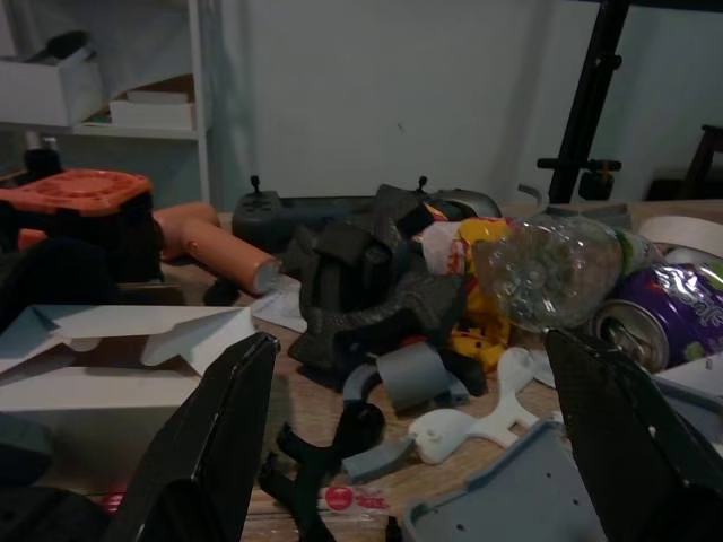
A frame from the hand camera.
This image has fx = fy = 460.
Which of pixel <320, 308> or pixel <442, 486> is the shorter distance from the camera?
Pixel <442, 486>.
Which of pixel <303, 379> or pixel <565, 358> is the shorter distance from the camera?
Pixel <565, 358>.
Which of pixel <525, 395> or pixel <610, 430> is the shorter distance from the camera?
Pixel <610, 430>.
Need depth of pixel <502, 262> from the camera.
About 26.5 cm.
